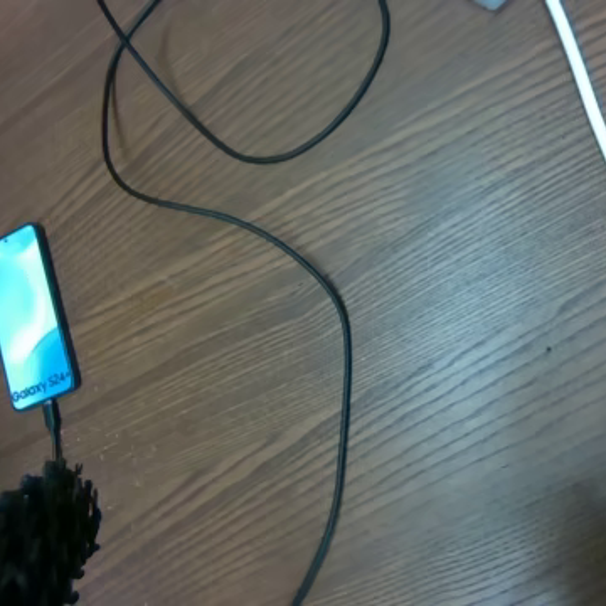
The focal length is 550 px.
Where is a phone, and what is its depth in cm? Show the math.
Pixel: (15, 261)
Edge pixels: (8, 234), (47, 399)
Span in pixels = sqrt((47 - 8)^2 + (399 - 234)^2) = 170 px
Actual span ≈ 15.6 cm
Distance from the camera = focal length * actual span / span in pixels = 550 * 15.6 / 170 = 50.5 cm
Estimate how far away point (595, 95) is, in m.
0.354
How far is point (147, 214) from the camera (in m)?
0.460
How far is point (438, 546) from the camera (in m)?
0.372
